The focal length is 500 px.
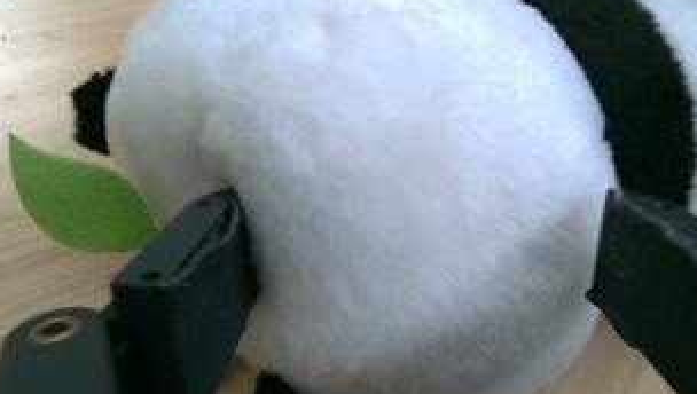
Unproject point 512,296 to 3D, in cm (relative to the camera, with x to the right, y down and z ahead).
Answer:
(3.1, 1.9, 9.3)

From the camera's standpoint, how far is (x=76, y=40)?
225mm

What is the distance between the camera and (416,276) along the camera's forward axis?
0.088 m

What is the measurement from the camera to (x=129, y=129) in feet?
0.388

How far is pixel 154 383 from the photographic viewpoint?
65mm

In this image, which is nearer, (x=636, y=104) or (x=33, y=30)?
(x=636, y=104)

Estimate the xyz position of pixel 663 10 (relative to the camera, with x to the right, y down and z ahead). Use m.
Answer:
(0.077, -0.045, 0.117)

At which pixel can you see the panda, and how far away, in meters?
(406, 168), 0.089 meters

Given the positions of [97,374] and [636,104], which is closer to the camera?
[97,374]

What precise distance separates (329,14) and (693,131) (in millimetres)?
91

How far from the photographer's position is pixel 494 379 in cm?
9.8

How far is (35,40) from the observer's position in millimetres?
218

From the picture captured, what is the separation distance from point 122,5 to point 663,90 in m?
0.239

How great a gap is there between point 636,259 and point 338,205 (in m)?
0.051

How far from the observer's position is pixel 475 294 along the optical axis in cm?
9.1

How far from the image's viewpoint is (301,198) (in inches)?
3.56

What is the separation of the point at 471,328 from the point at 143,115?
8.4cm
